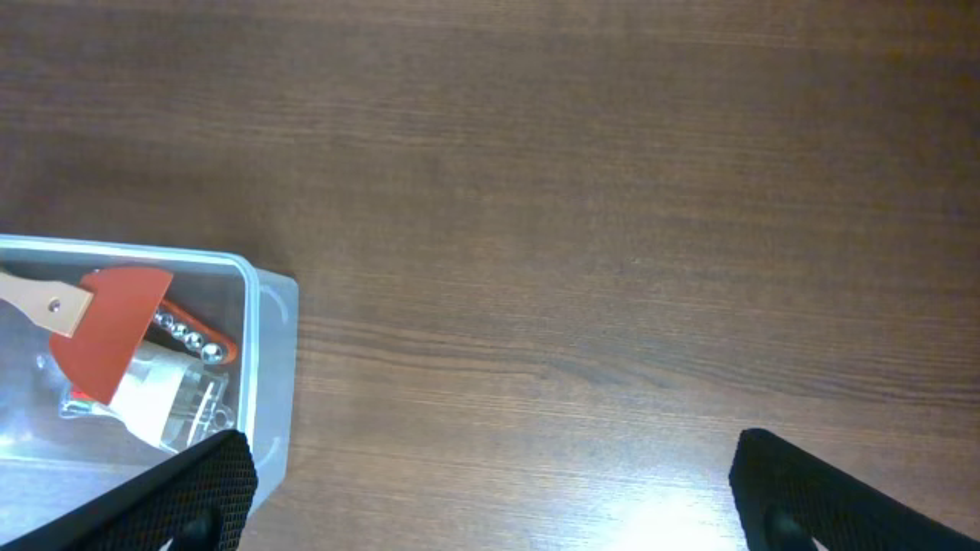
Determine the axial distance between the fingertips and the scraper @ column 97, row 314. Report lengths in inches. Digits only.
9
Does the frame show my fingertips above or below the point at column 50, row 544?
above
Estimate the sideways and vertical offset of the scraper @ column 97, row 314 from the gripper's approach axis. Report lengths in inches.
11 to the left, then 4 down
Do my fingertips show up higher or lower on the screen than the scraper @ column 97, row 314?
lower
